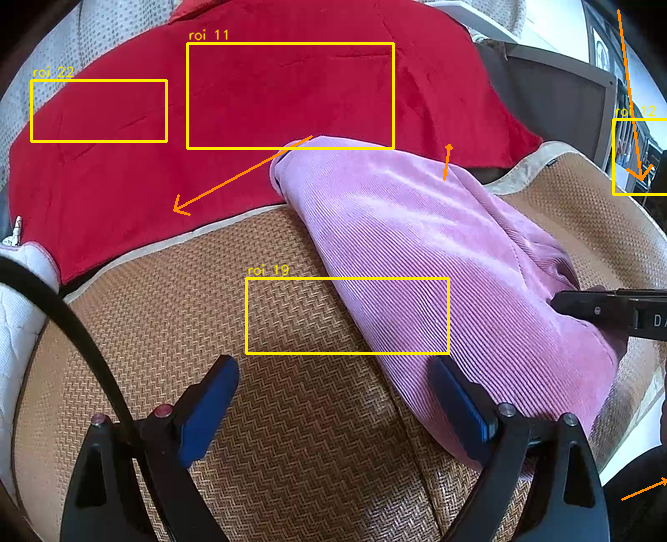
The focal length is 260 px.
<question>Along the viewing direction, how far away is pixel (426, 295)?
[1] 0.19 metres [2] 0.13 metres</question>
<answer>[2] 0.13 metres</answer>
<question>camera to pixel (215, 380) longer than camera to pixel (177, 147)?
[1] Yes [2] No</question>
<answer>[2] No</answer>
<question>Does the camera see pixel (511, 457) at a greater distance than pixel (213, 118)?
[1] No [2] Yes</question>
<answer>[1] No</answer>
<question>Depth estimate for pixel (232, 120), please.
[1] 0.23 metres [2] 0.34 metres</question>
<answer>[2] 0.34 metres</answer>
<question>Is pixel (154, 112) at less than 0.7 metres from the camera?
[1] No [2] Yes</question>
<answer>[2] Yes</answer>
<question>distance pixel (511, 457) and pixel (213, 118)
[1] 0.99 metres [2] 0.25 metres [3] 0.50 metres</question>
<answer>[3] 0.50 metres</answer>
